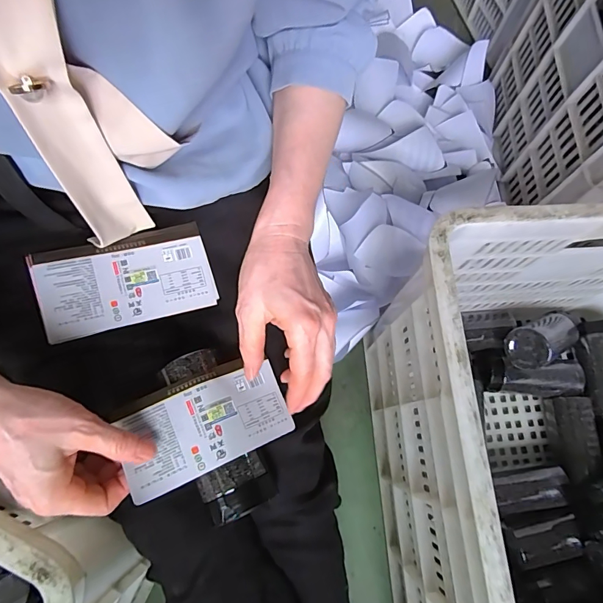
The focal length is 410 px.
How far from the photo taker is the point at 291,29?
34.8cm

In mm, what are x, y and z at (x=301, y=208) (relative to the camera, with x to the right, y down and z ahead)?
(0, -79, 353)

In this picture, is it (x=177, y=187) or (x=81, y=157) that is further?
(x=177, y=187)

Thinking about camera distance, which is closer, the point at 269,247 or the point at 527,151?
the point at 269,247

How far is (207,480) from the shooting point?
0.355 metres

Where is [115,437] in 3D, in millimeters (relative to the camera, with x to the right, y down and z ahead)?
(-143, 105, 319)

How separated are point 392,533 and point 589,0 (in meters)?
0.785

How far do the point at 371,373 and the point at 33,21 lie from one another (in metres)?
0.580

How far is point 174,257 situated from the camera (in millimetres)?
417

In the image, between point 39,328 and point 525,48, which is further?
point 525,48

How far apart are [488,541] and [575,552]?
385mm

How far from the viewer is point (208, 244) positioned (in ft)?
1.399

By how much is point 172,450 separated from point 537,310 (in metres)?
0.632

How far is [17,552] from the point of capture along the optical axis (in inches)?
11.11

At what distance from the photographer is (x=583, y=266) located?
0.500m

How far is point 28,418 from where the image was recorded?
0.282 m

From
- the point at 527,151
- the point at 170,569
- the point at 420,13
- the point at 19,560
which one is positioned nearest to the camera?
the point at 19,560

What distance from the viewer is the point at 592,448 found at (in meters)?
0.600

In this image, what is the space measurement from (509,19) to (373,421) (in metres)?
0.775

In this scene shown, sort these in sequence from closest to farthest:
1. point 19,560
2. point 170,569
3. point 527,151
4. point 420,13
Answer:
1. point 19,560
2. point 170,569
3. point 527,151
4. point 420,13

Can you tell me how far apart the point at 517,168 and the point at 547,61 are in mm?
166

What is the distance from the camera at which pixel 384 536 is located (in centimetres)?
60.4

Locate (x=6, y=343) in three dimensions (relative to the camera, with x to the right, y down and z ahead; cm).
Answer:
(-25.9, 3.7, 36.3)
